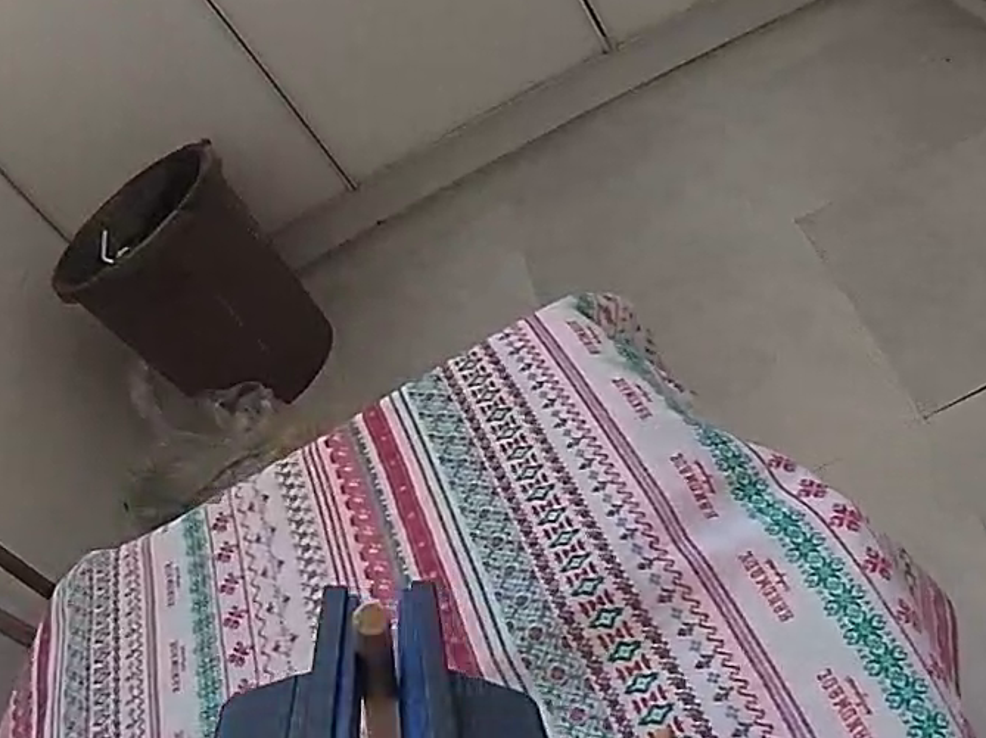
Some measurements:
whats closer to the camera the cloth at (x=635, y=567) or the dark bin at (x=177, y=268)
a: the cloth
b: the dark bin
a
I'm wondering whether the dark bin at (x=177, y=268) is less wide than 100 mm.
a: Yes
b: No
b
